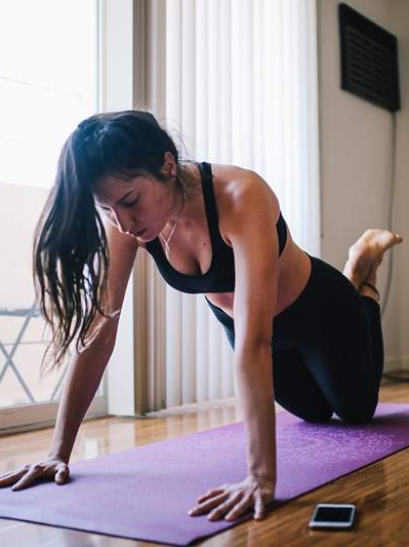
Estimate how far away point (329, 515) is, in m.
1.24
